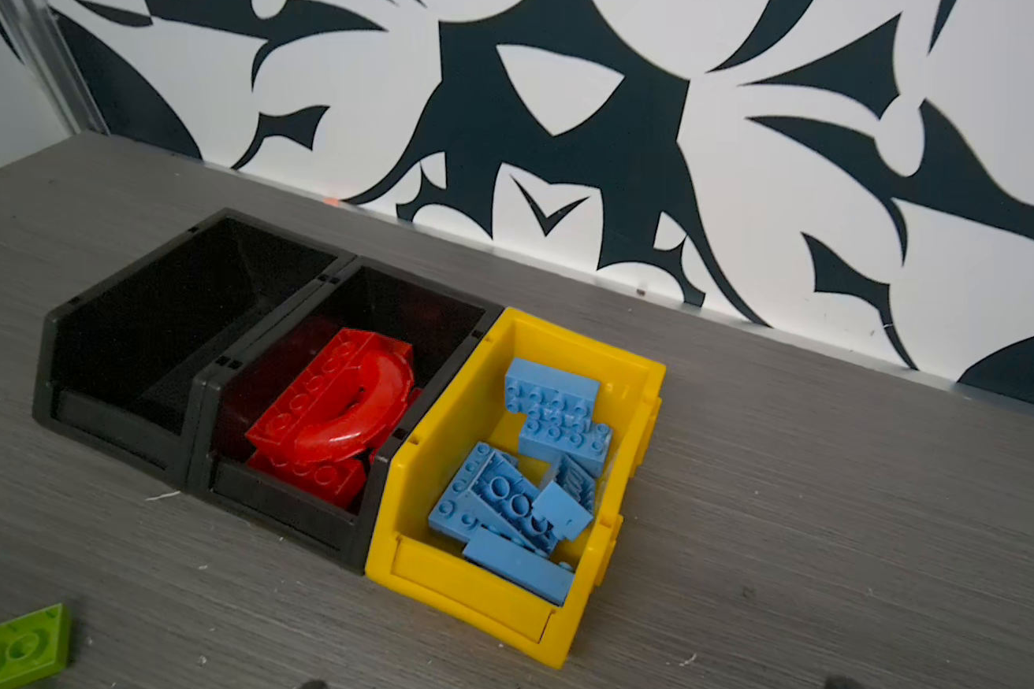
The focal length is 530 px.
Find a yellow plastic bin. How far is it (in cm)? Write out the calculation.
Pixel: (418, 564)
Endpoints: (460, 619), (568, 331)
Span in the image = sqrt((568 - 460)**2 + (619 - 331)**2) = 308 px
Physical span ~ 18.2 cm
Distance from the camera = focal length * physical span / span in the image = 530 * 18.2 / 308 = 31.3 cm
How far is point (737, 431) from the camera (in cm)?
43.7
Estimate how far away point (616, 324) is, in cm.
50.7
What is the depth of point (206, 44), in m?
0.56
